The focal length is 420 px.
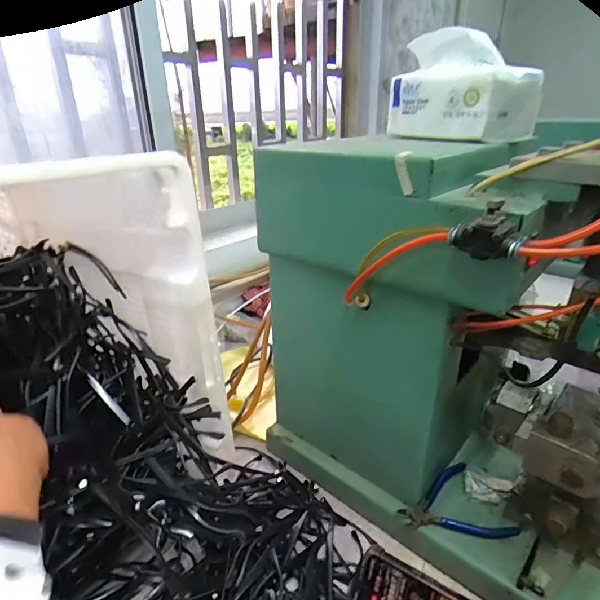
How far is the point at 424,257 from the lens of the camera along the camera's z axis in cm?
32.9

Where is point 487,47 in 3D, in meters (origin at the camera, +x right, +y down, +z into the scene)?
(0.198, -0.267, 0.442)

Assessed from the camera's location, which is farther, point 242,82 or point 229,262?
point 242,82

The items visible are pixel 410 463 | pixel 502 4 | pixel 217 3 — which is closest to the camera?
pixel 410 463

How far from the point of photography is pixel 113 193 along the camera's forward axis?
449mm

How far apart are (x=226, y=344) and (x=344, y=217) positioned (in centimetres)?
57.4

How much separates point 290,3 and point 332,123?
43.5cm

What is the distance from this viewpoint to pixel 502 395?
1.472 ft

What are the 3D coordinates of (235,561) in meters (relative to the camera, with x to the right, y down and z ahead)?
(-0.067, 0.273, 0.438)

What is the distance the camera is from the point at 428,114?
479mm

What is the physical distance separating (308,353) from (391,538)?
9.34 inches

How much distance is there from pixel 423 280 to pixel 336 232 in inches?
4.52

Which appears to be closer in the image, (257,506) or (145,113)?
(257,506)

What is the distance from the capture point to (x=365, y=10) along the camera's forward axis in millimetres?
1411

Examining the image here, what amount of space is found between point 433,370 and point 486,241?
0.556ft

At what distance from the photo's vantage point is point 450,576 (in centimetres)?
45.0

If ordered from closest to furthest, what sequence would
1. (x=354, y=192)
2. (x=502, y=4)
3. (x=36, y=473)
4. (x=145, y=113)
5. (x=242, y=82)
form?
(x=36, y=473) → (x=354, y=192) → (x=145, y=113) → (x=242, y=82) → (x=502, y=4)

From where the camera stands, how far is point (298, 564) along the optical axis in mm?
465

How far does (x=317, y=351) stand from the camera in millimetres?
513

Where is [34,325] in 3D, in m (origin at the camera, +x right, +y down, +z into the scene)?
(-0.295, 0.028, 0.465)

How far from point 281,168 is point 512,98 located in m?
0.247

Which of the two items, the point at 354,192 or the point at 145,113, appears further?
the point at 145,113

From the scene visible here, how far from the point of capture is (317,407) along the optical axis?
545mm
